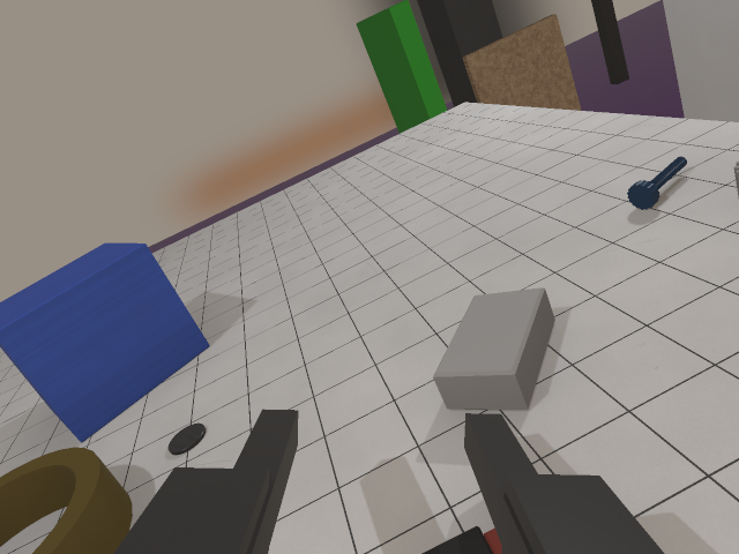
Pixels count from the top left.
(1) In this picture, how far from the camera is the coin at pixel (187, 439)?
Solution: about 266 millimeters
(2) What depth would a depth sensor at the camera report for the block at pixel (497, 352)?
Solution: about 200 millimeters
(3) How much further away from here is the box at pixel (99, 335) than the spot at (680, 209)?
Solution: about 44 millimeters
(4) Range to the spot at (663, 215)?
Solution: about 272 millimeters
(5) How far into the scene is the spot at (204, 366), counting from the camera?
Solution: about 334 millimeters
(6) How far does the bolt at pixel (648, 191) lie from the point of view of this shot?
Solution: about 276 millimeters
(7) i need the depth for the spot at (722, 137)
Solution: about 320 millimeters
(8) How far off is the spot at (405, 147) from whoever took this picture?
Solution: about 624 millimeters
